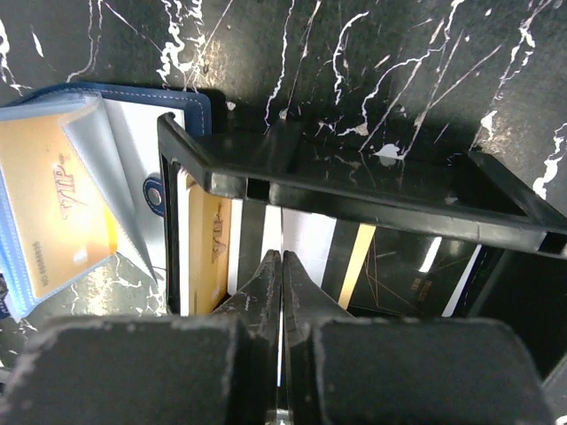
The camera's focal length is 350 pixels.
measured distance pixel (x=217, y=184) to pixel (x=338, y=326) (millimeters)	81
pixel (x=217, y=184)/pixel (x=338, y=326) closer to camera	pixel (x=338, y=326)
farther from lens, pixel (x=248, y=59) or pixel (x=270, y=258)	pixel (x=248, y=59)
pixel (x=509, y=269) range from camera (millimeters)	163
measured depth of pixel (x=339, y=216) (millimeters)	110
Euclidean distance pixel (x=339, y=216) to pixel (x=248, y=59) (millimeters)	97
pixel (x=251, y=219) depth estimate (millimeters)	182
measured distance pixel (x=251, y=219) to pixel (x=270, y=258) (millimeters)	53
